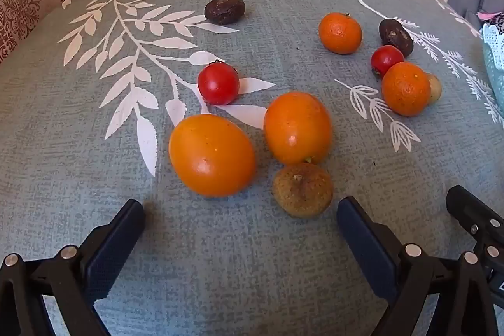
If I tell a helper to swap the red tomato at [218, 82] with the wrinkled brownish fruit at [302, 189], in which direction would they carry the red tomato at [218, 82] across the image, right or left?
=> right
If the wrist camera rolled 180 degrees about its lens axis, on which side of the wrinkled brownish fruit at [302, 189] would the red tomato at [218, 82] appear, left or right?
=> right
